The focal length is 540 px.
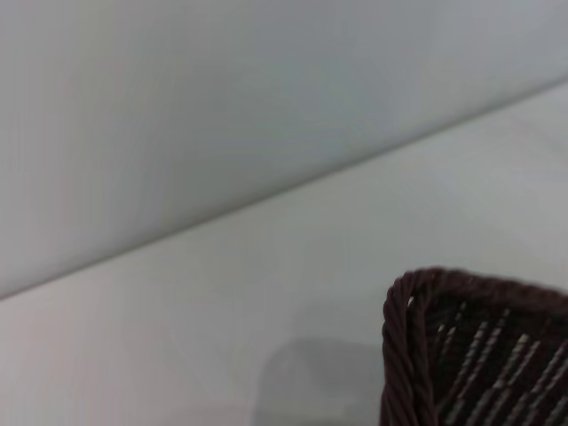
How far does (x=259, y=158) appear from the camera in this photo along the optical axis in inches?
17.12

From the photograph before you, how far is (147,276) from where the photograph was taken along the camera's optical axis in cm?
40.7

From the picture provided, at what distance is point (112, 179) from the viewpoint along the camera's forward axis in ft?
1.207

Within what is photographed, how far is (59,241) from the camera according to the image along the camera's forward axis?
0.382m

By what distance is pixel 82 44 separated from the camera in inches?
11.45

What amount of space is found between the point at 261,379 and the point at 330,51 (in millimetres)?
234

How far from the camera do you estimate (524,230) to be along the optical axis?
1.473 ft

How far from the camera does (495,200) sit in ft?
1.551

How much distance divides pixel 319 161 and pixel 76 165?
215mm

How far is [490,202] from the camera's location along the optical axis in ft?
1.544

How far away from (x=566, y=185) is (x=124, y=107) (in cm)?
38.9

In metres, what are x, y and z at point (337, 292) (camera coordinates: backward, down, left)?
(-0.401, 0.057, -0.044)

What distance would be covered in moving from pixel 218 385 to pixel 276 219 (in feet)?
0.493

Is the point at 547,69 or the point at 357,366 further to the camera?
the point at 547,69

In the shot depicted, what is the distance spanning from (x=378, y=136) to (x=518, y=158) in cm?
13.6

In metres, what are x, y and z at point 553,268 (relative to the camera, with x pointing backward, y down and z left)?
(-0.423, 0.041, -0.213)

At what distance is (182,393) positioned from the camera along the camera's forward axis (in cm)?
34.4

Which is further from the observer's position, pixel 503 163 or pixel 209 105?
pixel 503 163

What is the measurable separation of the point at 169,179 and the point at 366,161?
0.200 meters

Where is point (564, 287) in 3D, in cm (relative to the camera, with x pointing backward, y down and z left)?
(-41.2, 5.4, -21.6)

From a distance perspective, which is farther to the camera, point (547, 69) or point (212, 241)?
point (547, 69)
